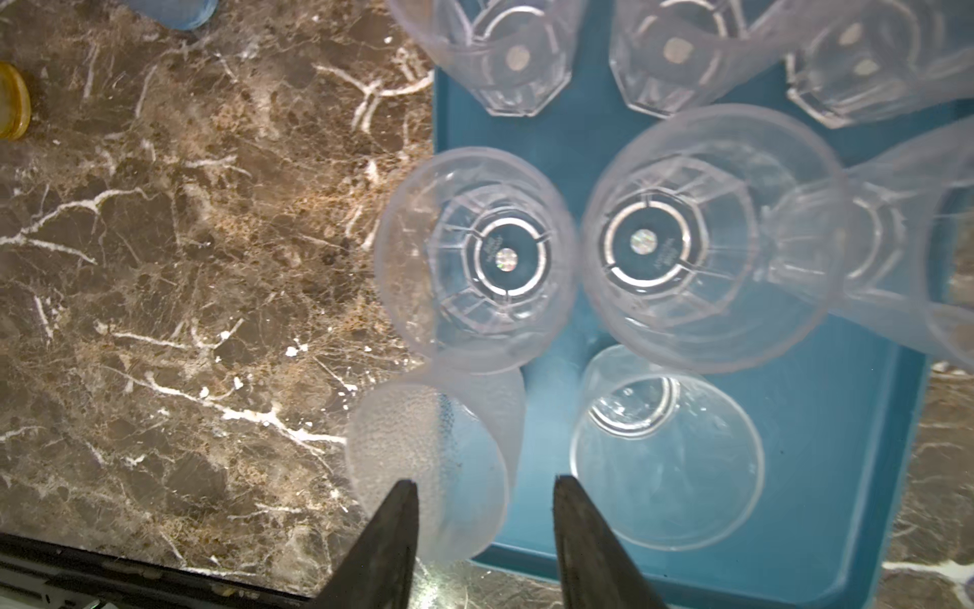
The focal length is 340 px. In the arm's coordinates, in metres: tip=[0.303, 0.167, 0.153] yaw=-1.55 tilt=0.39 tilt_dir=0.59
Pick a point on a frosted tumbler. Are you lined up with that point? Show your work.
Frosted tumbler: pixel (417, 409)
Where the gripper would land: (531, 355)
Offset right in the picture: about -0.038 m
Offset up in the picture: about 0.003 m
Picture right, in the arm's axes = (cos(yaw), sin(yaw)) = (cos(-1.55), sin(-1.55)) = (0.021, -1.000)
Picture up, in the arm's axes = (-sin(yaw), cos(yaw)) = (1.000, 0.021)
Move = offset right * picture right + offset up * picture up = -0.038 * (0.021, -1.000) + 0.003 * (1.000, 0.021) = (0.002, 0.038) m
Goal = tip + move = (0.303, 0.167) + (0.002, 0.038) = (0.305, 0.205) m
Length of the move = sqrt(0.002^2 + 0.038^2) = 0.038 m
Lined up (within 0.02 m)? 0.038 >= 0.02, so no
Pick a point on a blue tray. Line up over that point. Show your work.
Blue tray: pixel (833, 402)
Where the gripper would land: (531, 355)
Offset right in the picture: about 0.174 m
Offset up in the picture: about -0.015 m
Picture right, in the arm's axes = (cos(yaw), sin(yaw)) = (cos(-1.55), sin(-1.55)) = (0.021, -1.000)
Picture up, in the arm's axes = (-sin(yaw), cos(yaw)) = (1.000, 0.021)
Move = offset right * picture right + offset up * picture up = 0.174 * (0.021, -1.000) + (-0.015) * (1.000, 0.021) = (-0.011, -0.174) m
Goal = tip + move = (0.303, 0.167) + (-0.011, -0.174) = (0.292, -0.007) m
Length of the move = sqrt((-0.011)^2 + (-0.174)^2) = 0.174 m
Lined up before the move (within 0.02 m)? 0.174 >= 0.02, so no
